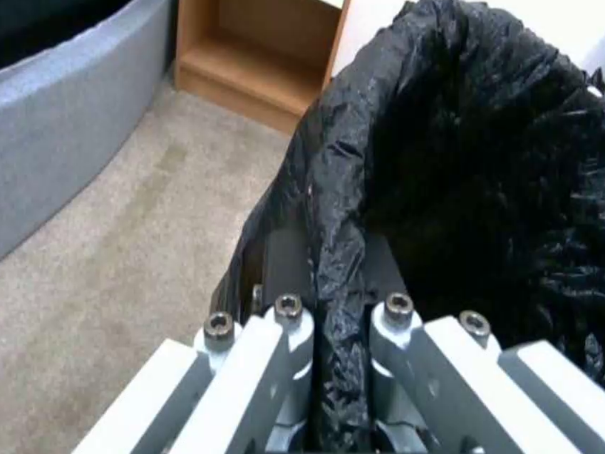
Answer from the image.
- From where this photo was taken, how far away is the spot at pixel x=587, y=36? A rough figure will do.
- 105 centimeters.
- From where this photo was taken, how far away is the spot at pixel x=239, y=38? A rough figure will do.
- 110 centimeters.
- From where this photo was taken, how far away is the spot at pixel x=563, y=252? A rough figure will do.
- 21 centimeters.
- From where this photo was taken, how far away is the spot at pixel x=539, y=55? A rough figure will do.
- 17 centimeters.
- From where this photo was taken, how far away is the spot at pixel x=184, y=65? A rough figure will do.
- 90 centimeters.
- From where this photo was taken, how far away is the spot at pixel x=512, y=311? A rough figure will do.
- 23 centimeters.
